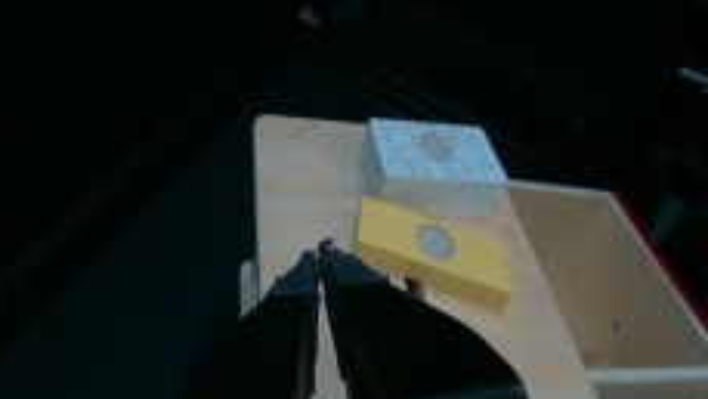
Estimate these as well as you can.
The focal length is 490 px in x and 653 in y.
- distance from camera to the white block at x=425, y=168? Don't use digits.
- twenty-four centimetres
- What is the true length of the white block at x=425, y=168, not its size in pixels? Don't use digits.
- eight centimetres
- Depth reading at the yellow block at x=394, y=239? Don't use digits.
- twenty-two centimetres
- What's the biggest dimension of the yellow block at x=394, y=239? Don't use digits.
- seven centimetres
